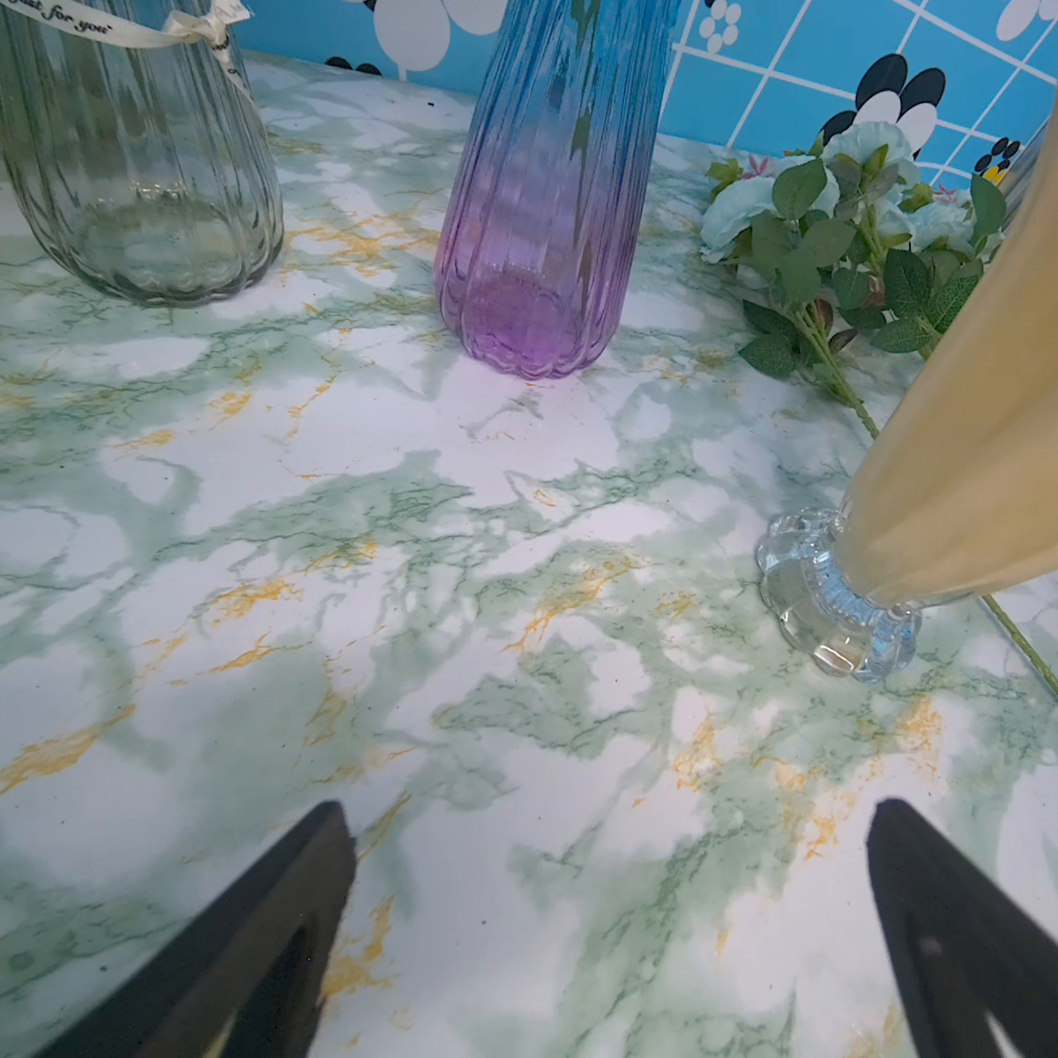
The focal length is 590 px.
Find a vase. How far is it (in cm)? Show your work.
Location: (545, 207)
Endpoints: (462, 157), (643, 199)
Size in pixels = sqrt((643 - 462)^2 + (199 - 157)^2) = 186 px
Actual size ≈ 8.9 cm
Distance from the camera = focal length * actual size / size in pixels = 590 * 8.9 / 186 = 28.2 cm
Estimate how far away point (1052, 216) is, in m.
0.17
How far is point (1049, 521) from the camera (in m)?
0.20
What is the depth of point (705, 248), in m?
0.46
